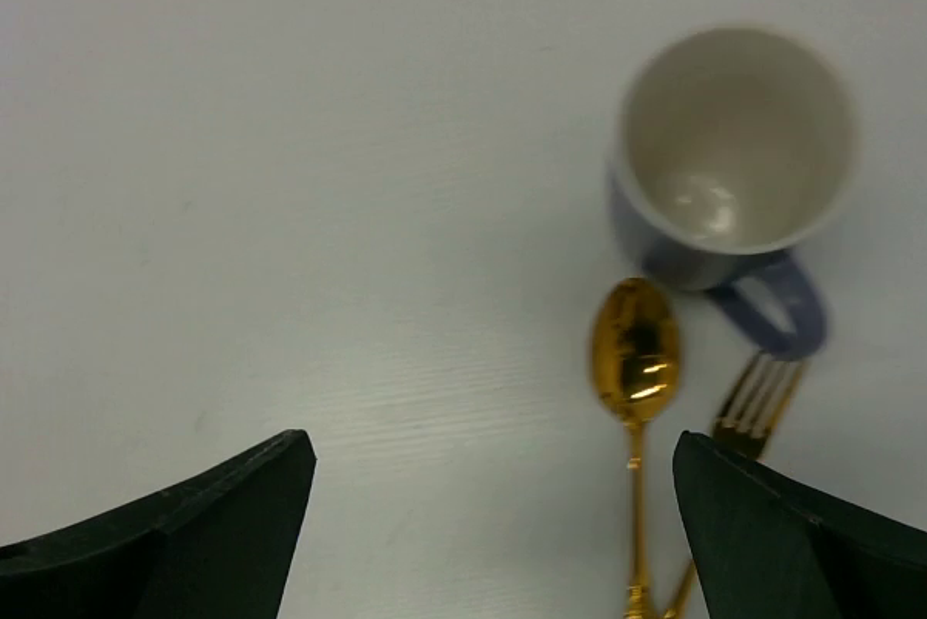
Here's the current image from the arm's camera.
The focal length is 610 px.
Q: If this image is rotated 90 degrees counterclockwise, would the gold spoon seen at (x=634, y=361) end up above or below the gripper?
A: Above
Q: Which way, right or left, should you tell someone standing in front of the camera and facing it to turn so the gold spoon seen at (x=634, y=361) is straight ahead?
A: Left
